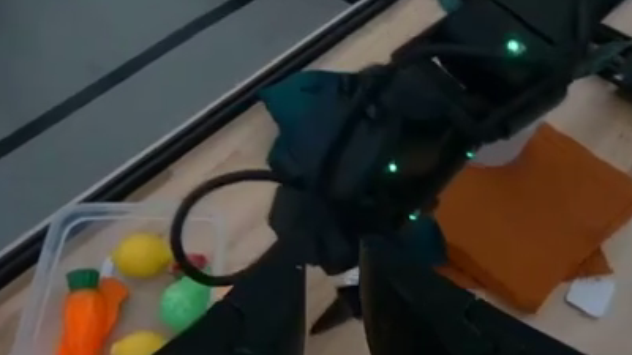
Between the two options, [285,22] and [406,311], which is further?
[285,22]

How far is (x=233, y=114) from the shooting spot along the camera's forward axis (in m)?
0.645

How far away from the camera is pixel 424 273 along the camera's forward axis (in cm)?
8.6

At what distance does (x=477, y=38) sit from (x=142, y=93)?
1.720 m

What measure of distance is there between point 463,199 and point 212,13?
180.3 centimetres

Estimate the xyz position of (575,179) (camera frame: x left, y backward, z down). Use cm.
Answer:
(-29.7, -60.2, 0.2)

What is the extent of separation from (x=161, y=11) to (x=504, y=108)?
2082mm

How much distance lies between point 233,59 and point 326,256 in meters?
1.754

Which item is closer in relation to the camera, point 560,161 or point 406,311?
point 406,311

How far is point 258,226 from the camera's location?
0.561 meters

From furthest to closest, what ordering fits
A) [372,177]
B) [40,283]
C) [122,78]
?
[122,78], [40,283], [372,177]

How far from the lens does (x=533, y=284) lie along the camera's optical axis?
506 mm

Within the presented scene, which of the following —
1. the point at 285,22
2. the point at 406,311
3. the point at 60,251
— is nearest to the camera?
the point at 406,311

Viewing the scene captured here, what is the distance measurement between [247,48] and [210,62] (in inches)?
6.25

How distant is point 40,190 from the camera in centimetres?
159.7

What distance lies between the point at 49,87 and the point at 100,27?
36.5cm

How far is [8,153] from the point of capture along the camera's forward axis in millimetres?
1672

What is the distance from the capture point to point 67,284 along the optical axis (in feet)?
1.570

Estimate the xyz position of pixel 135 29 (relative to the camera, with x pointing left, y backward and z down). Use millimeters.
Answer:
(747, -2058, -612)

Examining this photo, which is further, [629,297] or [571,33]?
[629,297]

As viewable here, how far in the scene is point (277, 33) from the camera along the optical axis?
6.758 ft

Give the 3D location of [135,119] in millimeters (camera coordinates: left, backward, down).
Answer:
(643, -1776, -207)

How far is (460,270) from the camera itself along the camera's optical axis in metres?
0.534
